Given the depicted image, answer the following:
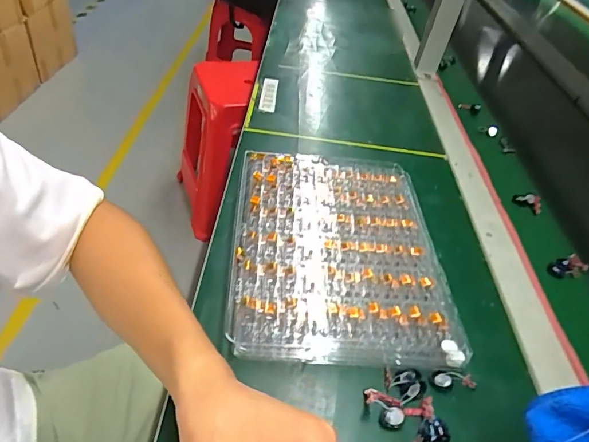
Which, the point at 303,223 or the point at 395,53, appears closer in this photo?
the point at 303,223

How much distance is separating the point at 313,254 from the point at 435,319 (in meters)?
0.124

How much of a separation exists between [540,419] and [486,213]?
1.015 feet

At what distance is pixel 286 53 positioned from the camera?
0.844 m

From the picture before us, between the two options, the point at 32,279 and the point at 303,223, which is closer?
the point at 32,279

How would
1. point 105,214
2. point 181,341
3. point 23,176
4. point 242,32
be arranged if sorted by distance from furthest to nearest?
1. point 242,32
2. point 105,214
3. point 23,176
4. point 181,341

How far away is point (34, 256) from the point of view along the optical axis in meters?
0.334

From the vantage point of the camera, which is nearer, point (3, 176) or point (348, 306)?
point (3, 176)

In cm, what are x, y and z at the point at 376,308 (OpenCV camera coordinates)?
(7.1, 7.6, 36.6)

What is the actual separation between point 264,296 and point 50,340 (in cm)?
108.0

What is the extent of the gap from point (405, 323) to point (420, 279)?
5.4cm

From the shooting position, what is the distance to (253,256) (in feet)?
1.299

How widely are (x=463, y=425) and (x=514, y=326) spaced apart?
0.130 meters

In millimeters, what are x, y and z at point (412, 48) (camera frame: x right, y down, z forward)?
(286, -416, 1022)

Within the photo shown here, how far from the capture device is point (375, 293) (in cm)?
37.9

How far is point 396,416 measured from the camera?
0.318m

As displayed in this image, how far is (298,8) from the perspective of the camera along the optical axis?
1.072 meters

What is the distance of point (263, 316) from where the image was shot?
1.157ft

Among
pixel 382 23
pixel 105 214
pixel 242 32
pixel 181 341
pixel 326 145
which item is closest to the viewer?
pixel 181 341

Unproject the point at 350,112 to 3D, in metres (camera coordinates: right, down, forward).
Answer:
(0.094, -0.181, 0.705)

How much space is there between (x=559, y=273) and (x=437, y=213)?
14.7 cm

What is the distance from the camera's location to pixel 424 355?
0.349 meters

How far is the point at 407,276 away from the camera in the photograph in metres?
0.398
